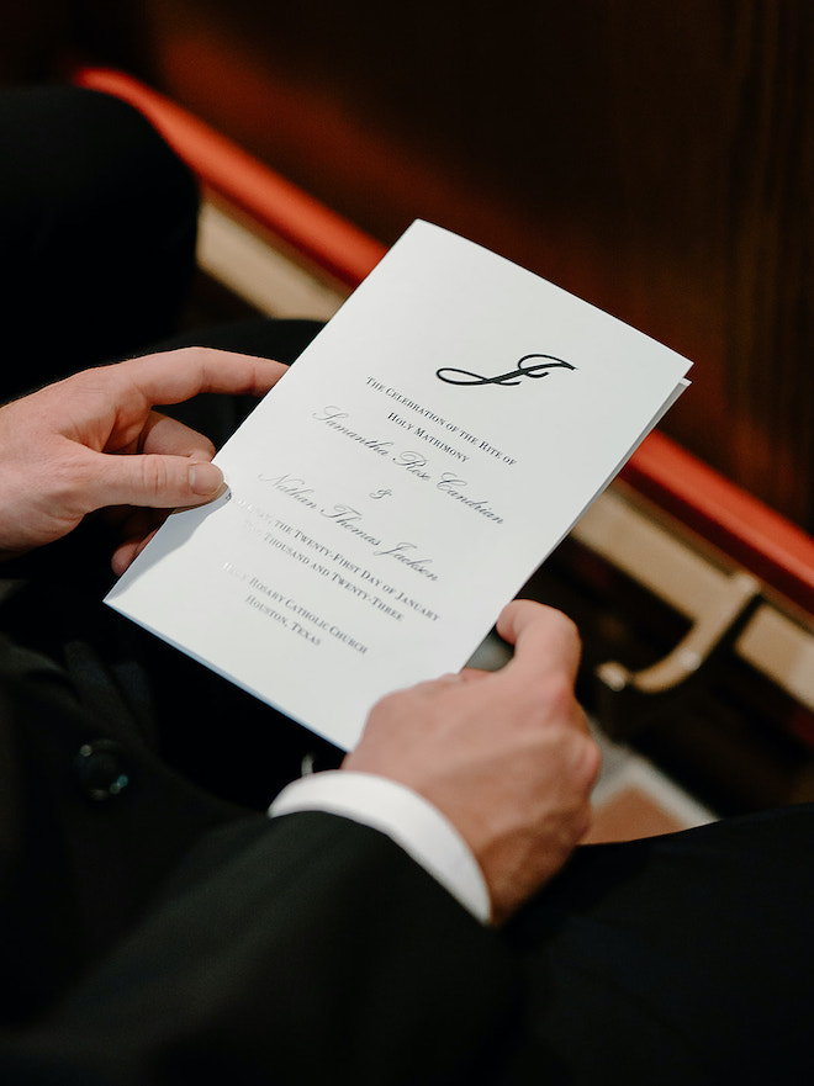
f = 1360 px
Which is further into the scene, the surface at 112,789 or the surface at 791,788? Answer in a sentence. Answer: Of the surface at 112,789 and the surface at 791,788, the one with the larger depth is the surface at 791,788.
Which is closer: the white shirt cuff, the metal bracket? Answer in a sentence. Answer: When the white shirt cuff and the metal bracket are compared by distance to the camera, the closer is the white shirt cuff.
depth from camera for the white paper booklet
Answer in a sentence. Answer: Looking through the camera, the white paper booklet is about 538 millimetres away.
Could you estimate how far the surface at 449,526 is from the camera? Answer in a sentence. Answer: The camera's distance to the surface at 449,526 comes out to 530 millimetres.
